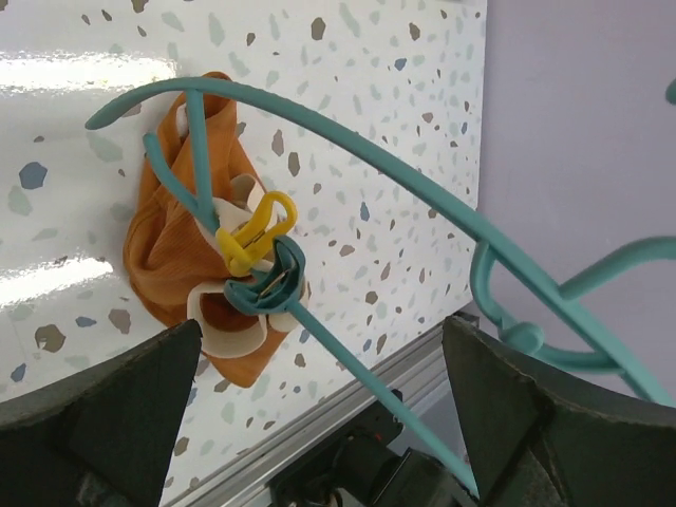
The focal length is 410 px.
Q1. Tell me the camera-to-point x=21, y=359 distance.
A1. 246 mm

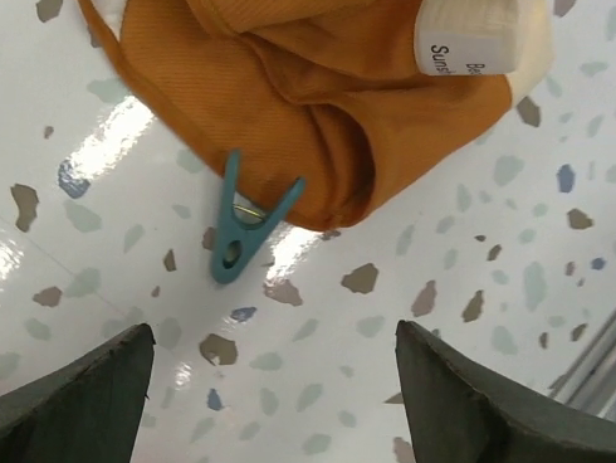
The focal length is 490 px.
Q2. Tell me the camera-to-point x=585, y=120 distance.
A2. 278 mm

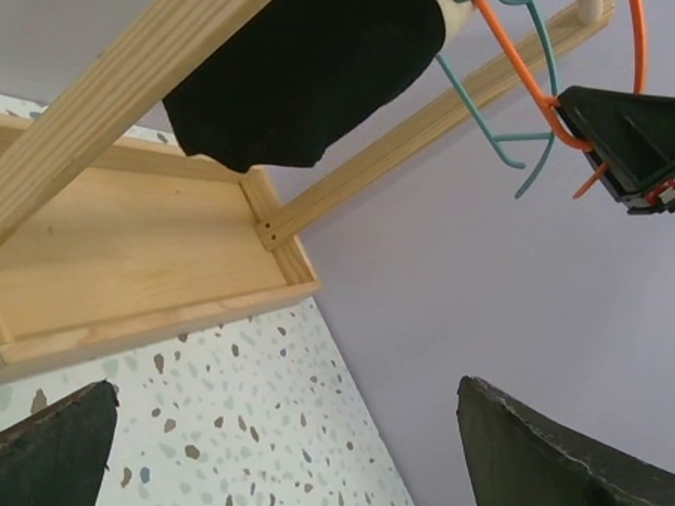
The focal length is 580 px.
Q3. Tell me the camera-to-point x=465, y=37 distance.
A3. 887 mm

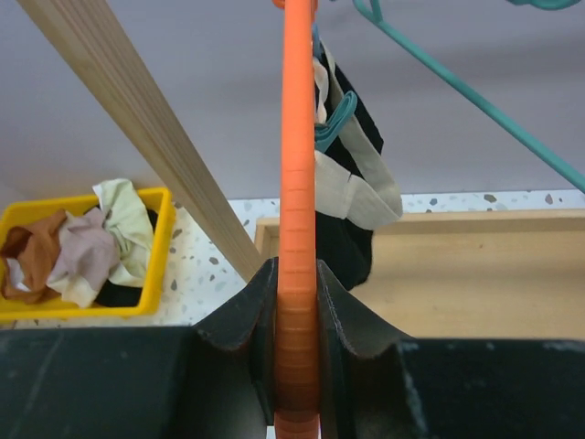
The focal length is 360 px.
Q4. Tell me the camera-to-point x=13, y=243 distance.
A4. 677 mm

